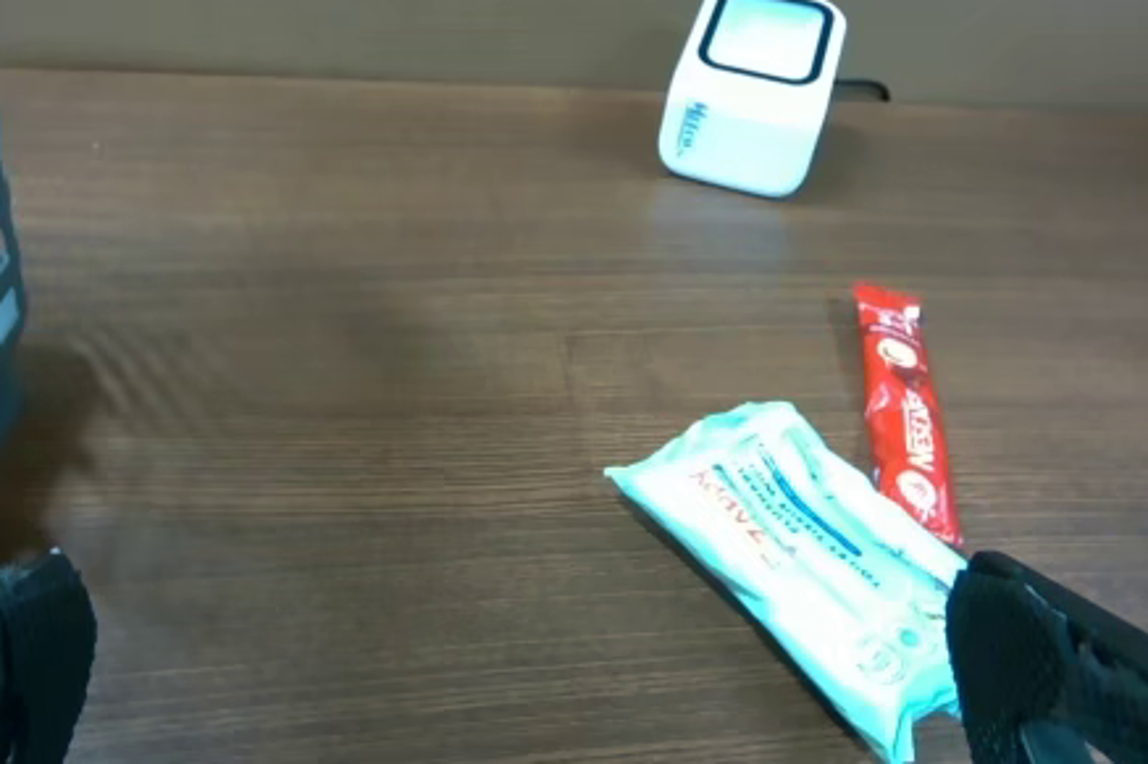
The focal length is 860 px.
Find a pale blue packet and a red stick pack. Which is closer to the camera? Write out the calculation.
Pale blue packet: pixel (839, 573), depth ≈ 26.7 cm
Red stick pack: pixel (905, 416), depth ≈ 34.9 cm
Comparison: 26.7 < 34.9
Closer to the camera: pale blue packet
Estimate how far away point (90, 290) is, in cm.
38.9
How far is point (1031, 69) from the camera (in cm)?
64.6
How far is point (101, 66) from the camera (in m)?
0.586
